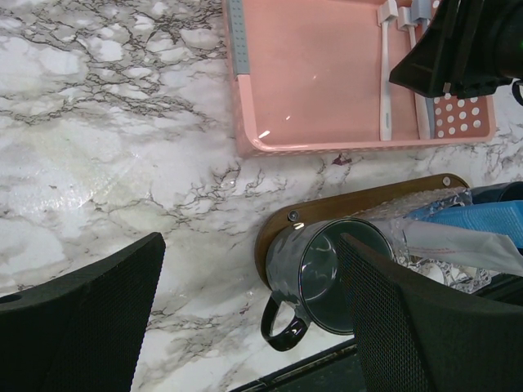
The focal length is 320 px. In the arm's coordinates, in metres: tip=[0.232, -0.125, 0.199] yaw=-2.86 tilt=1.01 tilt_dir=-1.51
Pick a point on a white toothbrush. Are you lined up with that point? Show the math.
White toothbrush: pixel (387, 16)
Going straight down, the gripper lands at: (196, 236)
Gap right in the picture ≈ 0.225 m
Gap up in the picture ≈ 0.271 m
Picture right, in the arm's axes = (cos(yaw), sin(yaw)) = (cos(-2.86), sin(-2.86)) = (-0.961, -0.278)
Picture up, in the arm's axes = (-sin(yaw), cos(yaw)) = (0.278, -0.961)
Move = gap right × picture right + gap up × picture up = 0.225 × (-0.961, -0.278) + 0.271 × (0.278, -0.961) = (-0.141, -0.323) m
New position = tip + move = (0.232, -0.125) + (-0.141, -0.323) = (0.091, -0.448) m
Distance to move = √((-0.141)² + (-0.323)²) = 0.352 m
Lined up (within 0.02 m)? 0.352 ≥ 0.02, so no
